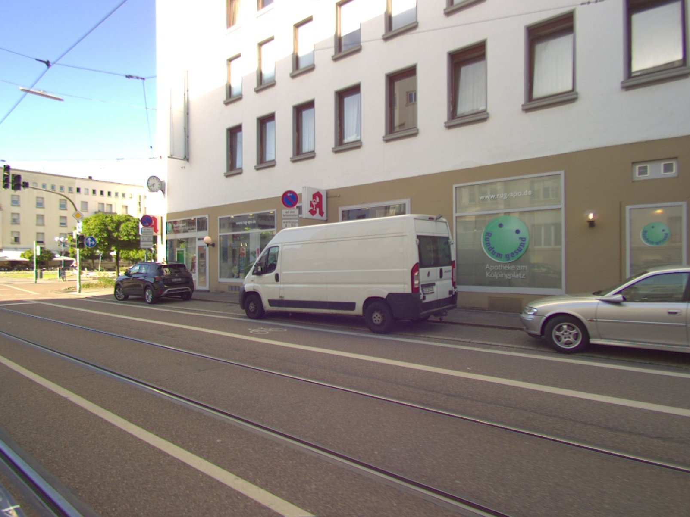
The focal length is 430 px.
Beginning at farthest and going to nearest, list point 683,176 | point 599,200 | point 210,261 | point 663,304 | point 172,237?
1. point 172,237
2. point 210,261
3. point 599,200
4. point 683,176
5. point 663,304

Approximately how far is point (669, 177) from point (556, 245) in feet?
8.42

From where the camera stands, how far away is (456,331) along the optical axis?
31.6 feet

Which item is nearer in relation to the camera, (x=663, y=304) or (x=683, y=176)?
(x=663, y=304)

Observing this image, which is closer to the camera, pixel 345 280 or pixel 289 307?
pixel 345 280

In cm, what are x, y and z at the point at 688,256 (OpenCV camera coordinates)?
(710, -5, 942)

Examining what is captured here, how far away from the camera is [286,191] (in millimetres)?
14288

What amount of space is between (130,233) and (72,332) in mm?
18755

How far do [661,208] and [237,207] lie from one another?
14519 mm

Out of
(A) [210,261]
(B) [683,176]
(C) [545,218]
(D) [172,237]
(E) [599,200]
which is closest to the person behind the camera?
(B) [683,176]

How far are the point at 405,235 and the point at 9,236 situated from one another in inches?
3541

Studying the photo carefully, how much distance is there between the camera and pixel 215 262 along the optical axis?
19474 millimetres

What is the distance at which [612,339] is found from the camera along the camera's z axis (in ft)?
23.0

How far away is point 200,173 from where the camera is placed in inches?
800

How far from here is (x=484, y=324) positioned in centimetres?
1007

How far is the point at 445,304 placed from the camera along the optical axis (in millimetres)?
9739

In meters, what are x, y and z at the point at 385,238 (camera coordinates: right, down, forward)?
(0.84, -0.42, 9.19)

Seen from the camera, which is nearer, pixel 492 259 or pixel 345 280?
pixel 345 280

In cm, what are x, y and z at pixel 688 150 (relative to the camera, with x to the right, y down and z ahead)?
(712, -218, 942)

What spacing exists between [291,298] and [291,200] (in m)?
4.57

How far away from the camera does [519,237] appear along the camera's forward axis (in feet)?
37.6

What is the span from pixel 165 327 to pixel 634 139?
11524 millimetres

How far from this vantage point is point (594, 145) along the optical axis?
1043 cm
